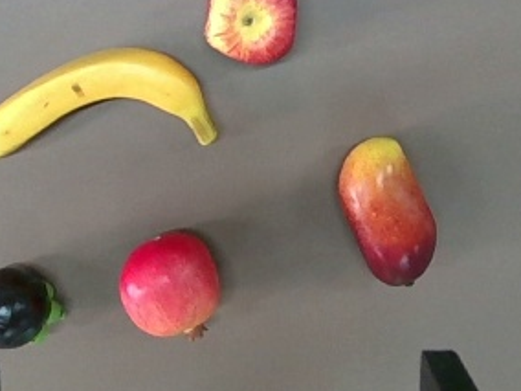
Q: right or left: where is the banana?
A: Left.
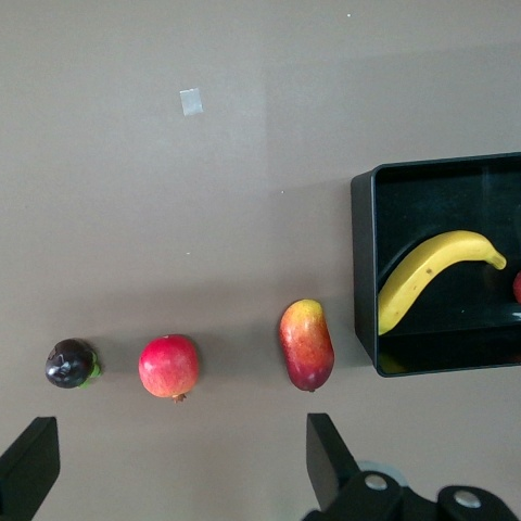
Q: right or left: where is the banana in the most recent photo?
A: Right.
